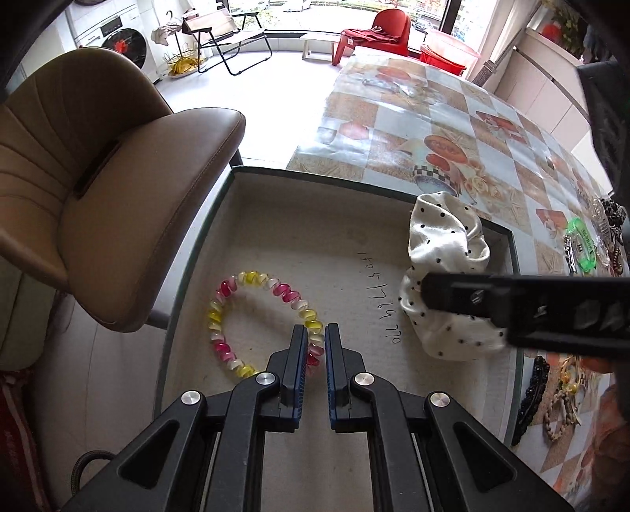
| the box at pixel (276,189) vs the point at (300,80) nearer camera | The box at pixel (276,189). |
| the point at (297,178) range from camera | 147 mm. |
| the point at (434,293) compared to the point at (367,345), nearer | The point at (434,293). |
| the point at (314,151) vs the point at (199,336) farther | The point at (314,151). |
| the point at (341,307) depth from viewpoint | 146 mm. |
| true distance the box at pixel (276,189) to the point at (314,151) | 73 mm. |
